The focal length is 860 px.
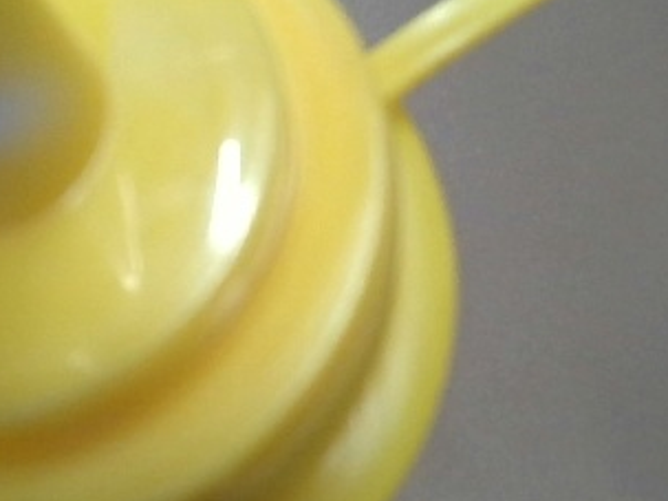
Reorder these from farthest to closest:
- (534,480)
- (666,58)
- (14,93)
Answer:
(666,58)
(534,480)
(14,93)

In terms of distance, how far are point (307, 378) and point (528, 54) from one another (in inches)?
9.45

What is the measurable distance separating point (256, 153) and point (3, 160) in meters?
0.02

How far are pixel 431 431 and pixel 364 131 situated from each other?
20.2 centimetres

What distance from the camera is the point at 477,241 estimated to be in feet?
0.91

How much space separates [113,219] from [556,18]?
0.828 ft

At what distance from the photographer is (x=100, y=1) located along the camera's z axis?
7.7 cm

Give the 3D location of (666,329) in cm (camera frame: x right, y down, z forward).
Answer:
(10.6, 2.5, 27.6)

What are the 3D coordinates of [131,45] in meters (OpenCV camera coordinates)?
(-0.018, -0.018, 0.075)

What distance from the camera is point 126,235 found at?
0.229 ft

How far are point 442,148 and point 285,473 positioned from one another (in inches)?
8.51

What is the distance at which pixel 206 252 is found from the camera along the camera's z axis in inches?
2.76

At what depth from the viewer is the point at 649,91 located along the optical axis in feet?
0.95

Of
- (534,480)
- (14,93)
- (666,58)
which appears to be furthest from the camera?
(666,58)

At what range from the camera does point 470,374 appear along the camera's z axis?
271 millimetres

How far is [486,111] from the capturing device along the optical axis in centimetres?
28.6

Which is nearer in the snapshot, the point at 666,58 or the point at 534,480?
the point at 534,480

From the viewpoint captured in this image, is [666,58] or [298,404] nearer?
[298,404]

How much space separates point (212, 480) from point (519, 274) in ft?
0.71

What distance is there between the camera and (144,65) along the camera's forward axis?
75 millimetres

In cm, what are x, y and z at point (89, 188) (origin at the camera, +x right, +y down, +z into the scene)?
(-2.1, -0.5, 7.1)

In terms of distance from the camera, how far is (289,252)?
7.4 centimetres

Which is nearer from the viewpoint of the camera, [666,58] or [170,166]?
[170,166]
